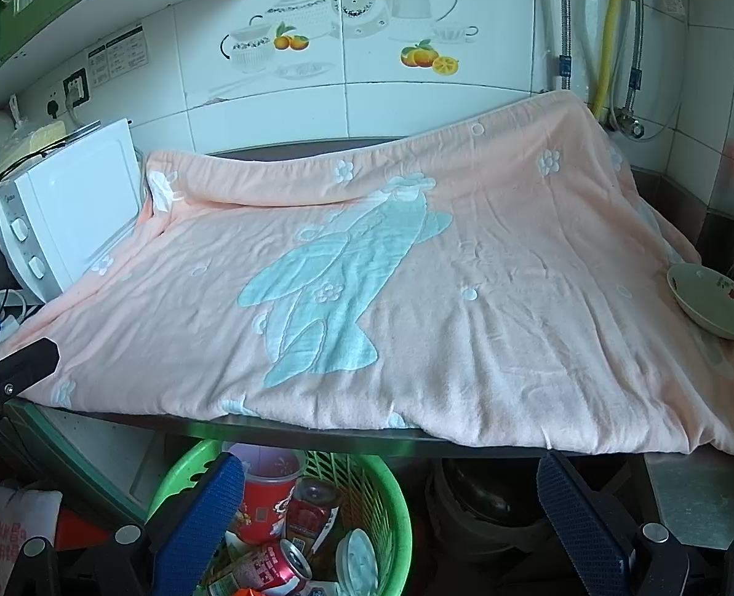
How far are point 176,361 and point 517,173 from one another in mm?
579

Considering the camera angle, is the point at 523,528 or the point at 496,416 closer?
the point at 496,416

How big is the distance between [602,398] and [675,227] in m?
0.510

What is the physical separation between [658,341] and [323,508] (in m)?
0.437

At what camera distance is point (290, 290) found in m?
0.471

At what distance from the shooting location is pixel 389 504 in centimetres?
31.2

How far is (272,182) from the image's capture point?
67.5 cm

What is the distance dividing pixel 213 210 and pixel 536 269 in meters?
0.600

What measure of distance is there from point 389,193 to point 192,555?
64.9 centimetres

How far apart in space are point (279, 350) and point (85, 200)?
0.481 metres

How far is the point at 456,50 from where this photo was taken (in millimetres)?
542

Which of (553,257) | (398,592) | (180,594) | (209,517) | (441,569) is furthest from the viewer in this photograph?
(441,569)

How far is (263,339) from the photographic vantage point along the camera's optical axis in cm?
40.1

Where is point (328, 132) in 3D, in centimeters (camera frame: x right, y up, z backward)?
(-7.5, 31.3, -66.5)

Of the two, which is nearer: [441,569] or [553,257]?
[553,257]

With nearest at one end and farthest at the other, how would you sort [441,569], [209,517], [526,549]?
[209,517] < [526,549] < [441,569]

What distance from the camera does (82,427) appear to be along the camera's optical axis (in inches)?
20.11

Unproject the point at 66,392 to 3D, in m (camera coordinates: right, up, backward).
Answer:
(-0.362, -0.095, -0.336)

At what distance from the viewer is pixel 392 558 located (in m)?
0.271

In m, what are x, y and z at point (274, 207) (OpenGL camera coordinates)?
(-0.176, 0.174, -0.693)

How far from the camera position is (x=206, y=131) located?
0.673m

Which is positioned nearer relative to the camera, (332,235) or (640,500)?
(640,500)

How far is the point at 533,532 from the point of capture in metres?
0.540
